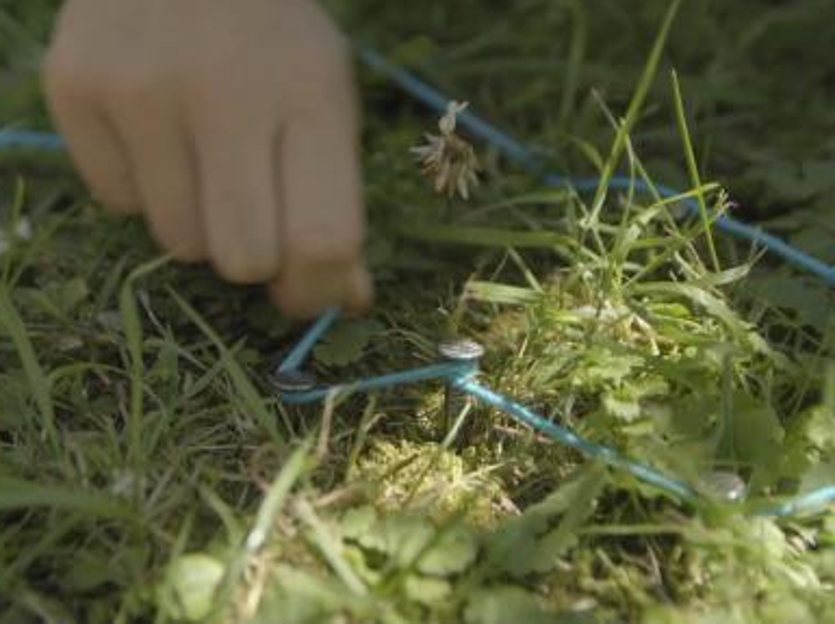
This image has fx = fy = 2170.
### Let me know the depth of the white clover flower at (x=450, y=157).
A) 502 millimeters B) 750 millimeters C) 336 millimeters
A)

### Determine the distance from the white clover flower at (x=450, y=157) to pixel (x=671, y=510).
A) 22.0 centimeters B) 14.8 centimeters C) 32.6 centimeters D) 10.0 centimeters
D)

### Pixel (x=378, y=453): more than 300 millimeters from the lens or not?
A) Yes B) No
A)

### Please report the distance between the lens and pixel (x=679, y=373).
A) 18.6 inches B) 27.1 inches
A)

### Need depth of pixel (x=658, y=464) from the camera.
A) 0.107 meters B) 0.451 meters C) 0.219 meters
B)

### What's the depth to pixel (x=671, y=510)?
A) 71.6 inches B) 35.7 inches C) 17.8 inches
C)

